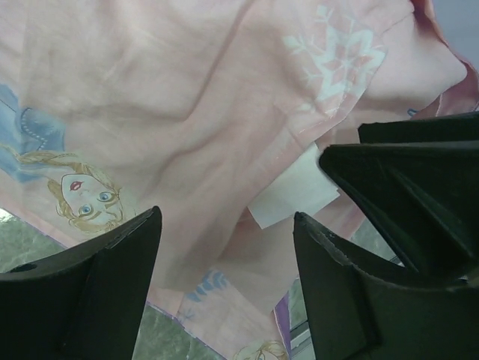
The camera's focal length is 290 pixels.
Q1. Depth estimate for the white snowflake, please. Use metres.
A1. 0.169 m from the camera.

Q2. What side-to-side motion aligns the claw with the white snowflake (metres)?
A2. Roughly 0.062 m to the right.

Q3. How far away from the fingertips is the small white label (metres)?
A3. 0.048 m from the fingertips.

